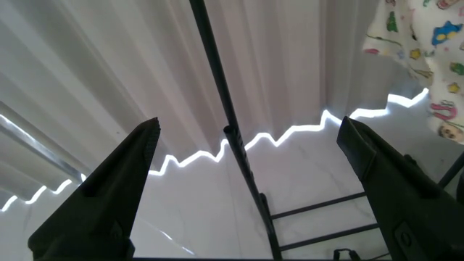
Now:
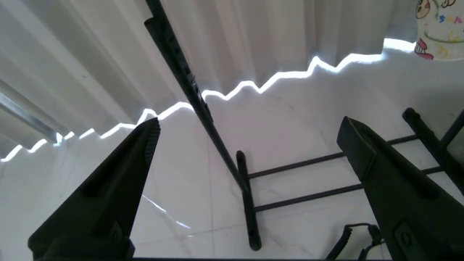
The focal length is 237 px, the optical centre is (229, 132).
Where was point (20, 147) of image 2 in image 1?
[44, 188]
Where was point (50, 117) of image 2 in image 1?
[80, 161]
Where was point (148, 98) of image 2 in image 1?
[171, 147]
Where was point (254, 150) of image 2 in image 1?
[275, 193]
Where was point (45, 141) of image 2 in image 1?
[69, 182]
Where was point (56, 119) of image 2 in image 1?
[83, 162]
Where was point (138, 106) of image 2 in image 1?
[162, 150]
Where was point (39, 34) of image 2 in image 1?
[87, 97]
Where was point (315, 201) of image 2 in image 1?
[332, 242]
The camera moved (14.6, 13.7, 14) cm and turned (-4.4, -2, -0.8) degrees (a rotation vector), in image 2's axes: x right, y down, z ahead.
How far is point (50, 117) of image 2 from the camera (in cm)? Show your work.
Match in image 1: (80, 161)
Lens distortion: small
With the camera's turn undone = (80, 161) rotated by (4.4, 2, 0.8) degrees = (92, 140)
Disparity in x = 92 − 50 = 42 px
Pixels from centre = 92 − 229 = -137 px
Depth = (focal length × move right − pixels from centre × move ahead) / disparity = (237 × 14.6 − (-137) × 14) / 42 = (3460.2 − (-1918)) / 42 = 5378.2 / 42 = 128.1 cm
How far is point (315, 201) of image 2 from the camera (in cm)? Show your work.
Match in image 1: (332, 242)
Lens distortion: small
With the camera's turn undone = (332, 242) rotated by (4.4, 2, 0.8) degrees = (337, 224)
Disparity in y = 224 − 201 = 23 px
Pixels from centre = 224 − 132 = 92 px
Depth = (focal length × move down − pixels from centre × move ahead) / disparity = (237 × 13.7 − 92 × 14) / 23 = (3246.9 − 1288) / 23 = 1958.9 / 23 = 85.2 cm
